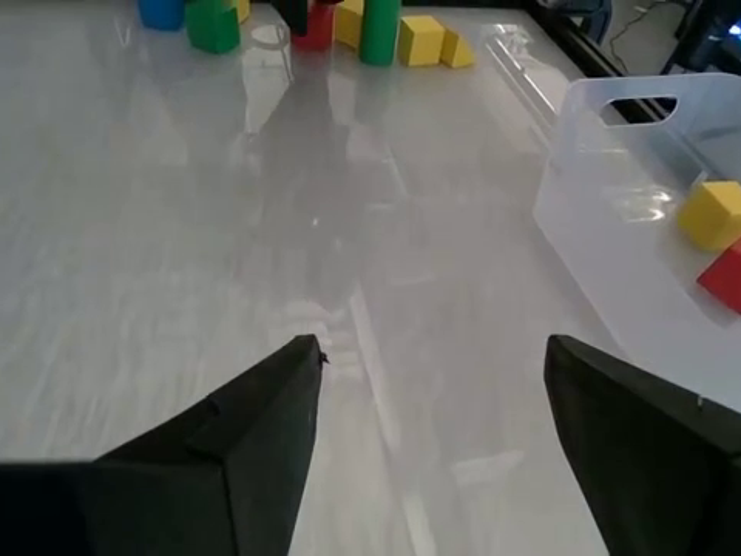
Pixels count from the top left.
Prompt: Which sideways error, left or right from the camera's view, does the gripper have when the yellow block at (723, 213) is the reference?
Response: left

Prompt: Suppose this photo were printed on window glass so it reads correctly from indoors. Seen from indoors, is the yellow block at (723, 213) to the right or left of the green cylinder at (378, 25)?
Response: right

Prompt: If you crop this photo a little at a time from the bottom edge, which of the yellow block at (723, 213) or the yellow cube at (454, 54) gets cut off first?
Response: the yellow block

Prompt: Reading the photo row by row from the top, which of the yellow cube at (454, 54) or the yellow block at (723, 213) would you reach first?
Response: the yellow cube

